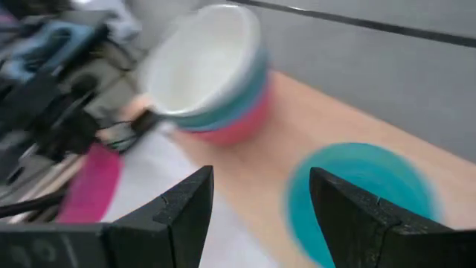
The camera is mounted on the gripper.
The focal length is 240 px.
the white bowl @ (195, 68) in-plane gripper correction - left 7.2 centimeters and up 2.6 centimeters
the white bowl along-axis distance ahead of gripper - 23.8 centimeters
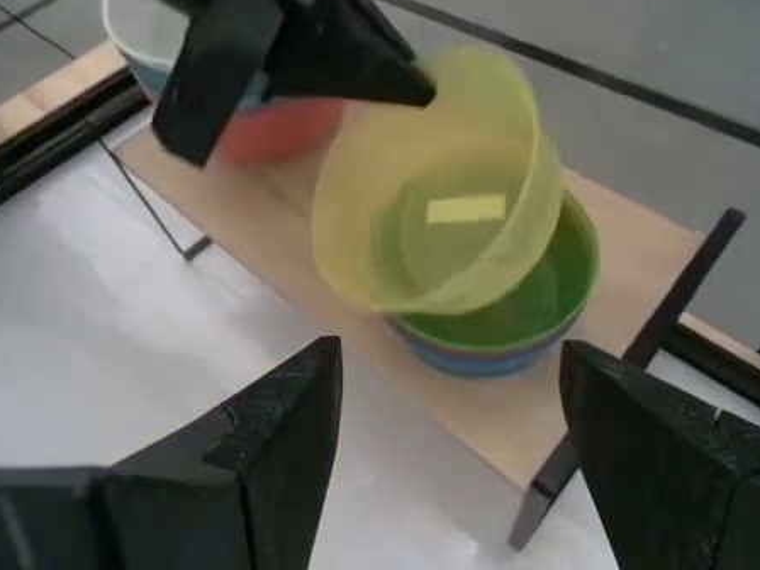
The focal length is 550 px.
the bowl @ (489, 341) along-axis distance ahead of gripper - 14.9 centimeters
